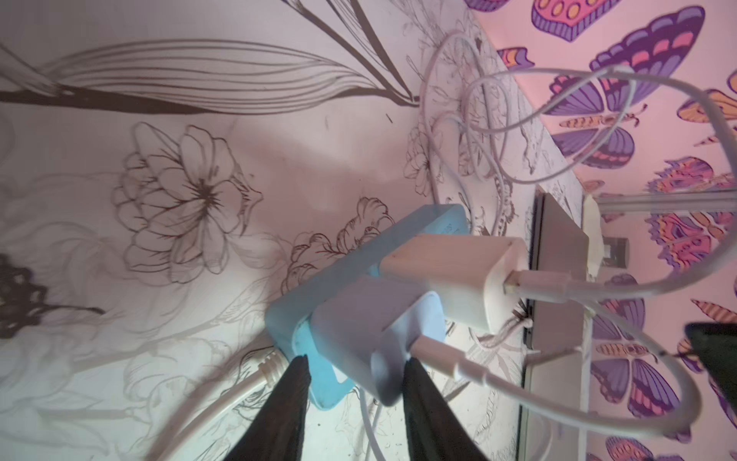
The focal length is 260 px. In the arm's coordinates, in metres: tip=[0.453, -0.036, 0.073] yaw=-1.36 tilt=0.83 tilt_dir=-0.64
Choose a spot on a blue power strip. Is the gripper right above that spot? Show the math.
Blue power strip: pixel (290, 311)
Where the gripper would land: (356, 372)
Offset right in the image ≈ -0.007 m
Offset up in the image ≈ 0.014 m
Image right, in the arm's axes = (cos(yaw), sin(yaw)) = (cos(-1.36), sin(-1.36)) = (0.209, -0.978)
Image up, in the arm's axes = (-sin(yaw), cos(yaw)) = (0.978, 0.209)
Move = offset right × image right + offset up × image up = -0.007 × (0.209, -0.978) + 0.014 × (0.978, 0.209) = (0.012, 0.010) m
Target = tip + move = (0.453, -0.036) + (0.012, 0.010) = (0.465, -0.026) m
Length of the move = √(0.012² + 0.010²) = 0.016 m
Lined up (within 0.02 m)? 0.016 < 0.02, so yes
